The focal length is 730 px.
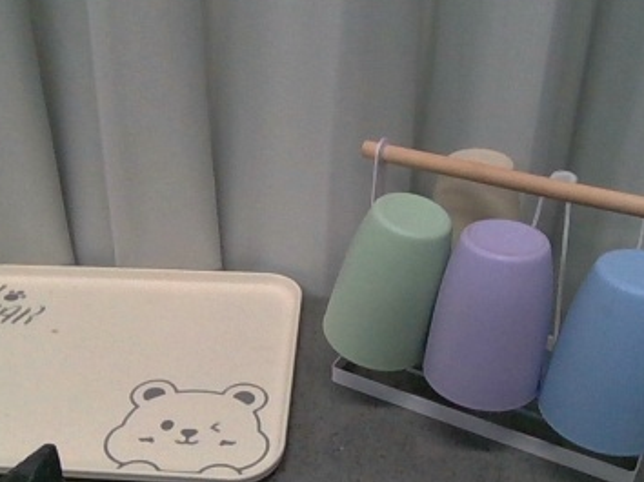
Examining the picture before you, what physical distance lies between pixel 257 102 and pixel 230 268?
0.173 m

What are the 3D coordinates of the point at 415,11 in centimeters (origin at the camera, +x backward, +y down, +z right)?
(-59.2, -18.0, 7.3)

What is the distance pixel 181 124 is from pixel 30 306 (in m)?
0.223

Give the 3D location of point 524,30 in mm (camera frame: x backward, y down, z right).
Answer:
(-582, -162, 156)

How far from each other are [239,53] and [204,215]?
0.150 metres

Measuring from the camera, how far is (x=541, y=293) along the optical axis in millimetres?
434

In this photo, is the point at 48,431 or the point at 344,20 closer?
the point at 48,431

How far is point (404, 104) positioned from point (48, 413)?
38.0 centimetres

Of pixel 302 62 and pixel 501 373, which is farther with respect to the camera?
pixel 302 62

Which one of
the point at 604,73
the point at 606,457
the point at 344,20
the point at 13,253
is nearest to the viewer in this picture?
the point at 606,457

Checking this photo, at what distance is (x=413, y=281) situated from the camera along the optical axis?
46.6 centimetres

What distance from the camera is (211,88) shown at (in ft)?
2.069

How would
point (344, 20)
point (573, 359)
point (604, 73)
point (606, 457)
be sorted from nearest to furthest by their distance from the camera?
point (573, 359), point (606, 457), point (344, 20), point (604, 73)

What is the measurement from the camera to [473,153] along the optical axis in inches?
23.26

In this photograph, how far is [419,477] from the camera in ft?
1.584

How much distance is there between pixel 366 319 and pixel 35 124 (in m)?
0.351

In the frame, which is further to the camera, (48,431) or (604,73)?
(604,73)

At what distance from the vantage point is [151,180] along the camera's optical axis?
64.4 cm

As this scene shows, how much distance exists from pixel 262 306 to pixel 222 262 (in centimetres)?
7.3

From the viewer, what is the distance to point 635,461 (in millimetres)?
463

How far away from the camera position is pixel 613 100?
643 mm

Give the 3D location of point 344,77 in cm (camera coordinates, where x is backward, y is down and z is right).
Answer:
(-59.5, -13.0, 1.7)

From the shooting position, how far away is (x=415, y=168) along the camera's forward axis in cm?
54.3
